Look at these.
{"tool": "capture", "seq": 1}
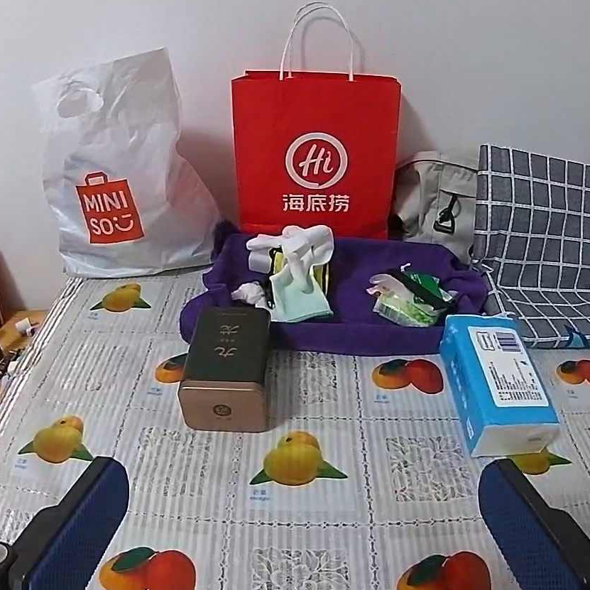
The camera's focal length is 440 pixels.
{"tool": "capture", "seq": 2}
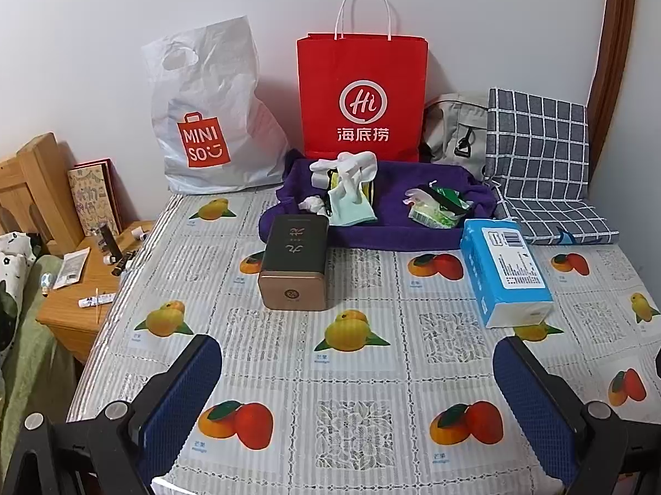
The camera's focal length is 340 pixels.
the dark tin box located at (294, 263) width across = 8 centimeters
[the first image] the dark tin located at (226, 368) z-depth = 40 centimeters
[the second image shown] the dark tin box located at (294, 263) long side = 13 centimeters
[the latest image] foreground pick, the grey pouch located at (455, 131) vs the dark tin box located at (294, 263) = the dark tin box
